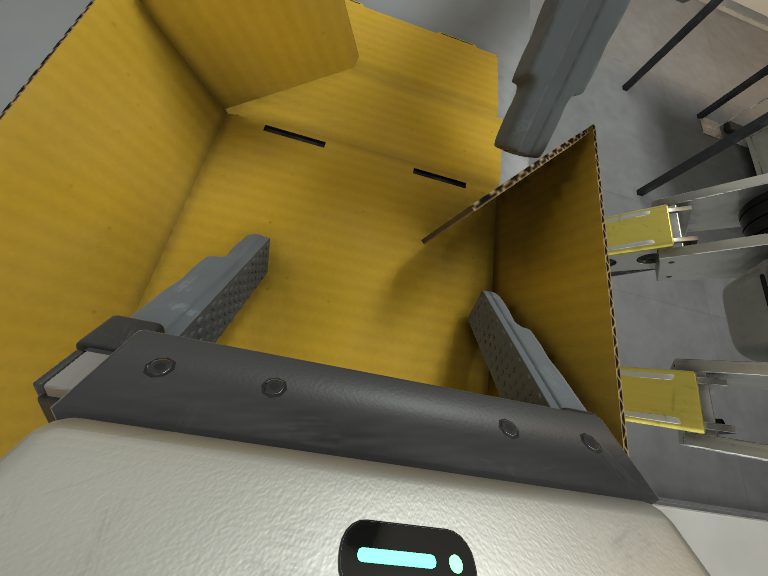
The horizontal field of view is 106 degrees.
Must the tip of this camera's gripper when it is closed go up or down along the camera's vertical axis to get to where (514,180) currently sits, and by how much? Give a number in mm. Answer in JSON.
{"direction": "up", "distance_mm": 41}

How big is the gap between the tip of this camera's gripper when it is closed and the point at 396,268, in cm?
1.8

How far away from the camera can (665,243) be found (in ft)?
1.330

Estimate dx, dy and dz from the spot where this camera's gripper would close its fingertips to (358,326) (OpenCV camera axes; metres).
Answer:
(-0.010, 0.024, -0.002)

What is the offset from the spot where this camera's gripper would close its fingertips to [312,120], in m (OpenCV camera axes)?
(-0.041, -0.102, 0.031)

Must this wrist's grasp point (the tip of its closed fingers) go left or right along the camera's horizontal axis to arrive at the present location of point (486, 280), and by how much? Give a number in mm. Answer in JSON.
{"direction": "right", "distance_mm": 66}

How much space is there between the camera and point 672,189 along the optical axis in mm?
1472

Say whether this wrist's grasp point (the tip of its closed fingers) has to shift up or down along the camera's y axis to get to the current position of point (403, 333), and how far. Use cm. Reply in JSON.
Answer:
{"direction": "down", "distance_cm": 2.8}

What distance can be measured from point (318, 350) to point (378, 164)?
0.120 m

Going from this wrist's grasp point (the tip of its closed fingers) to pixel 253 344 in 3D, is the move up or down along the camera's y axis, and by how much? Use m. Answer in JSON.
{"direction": "down", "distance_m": 0.031}

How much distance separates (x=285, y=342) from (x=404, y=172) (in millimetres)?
126

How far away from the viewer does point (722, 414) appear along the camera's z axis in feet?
3.712

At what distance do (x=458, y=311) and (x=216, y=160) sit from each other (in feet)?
0.526

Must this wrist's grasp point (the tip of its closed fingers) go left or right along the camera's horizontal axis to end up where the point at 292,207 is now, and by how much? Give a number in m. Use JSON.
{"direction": "left", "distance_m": 0.048}

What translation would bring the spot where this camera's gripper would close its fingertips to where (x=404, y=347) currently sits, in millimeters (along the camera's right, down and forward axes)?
(15, 35, 0)

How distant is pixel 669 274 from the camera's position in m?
0.441

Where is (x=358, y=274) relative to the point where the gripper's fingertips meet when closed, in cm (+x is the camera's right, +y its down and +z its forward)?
(-1.0, -0.4, 0.7)

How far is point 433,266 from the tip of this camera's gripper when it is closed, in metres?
0.038

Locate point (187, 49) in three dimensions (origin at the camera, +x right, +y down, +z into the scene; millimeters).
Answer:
(-96, -116, 141)

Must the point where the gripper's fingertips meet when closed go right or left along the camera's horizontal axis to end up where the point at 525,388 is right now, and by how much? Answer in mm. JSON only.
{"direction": "right", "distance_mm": 55}
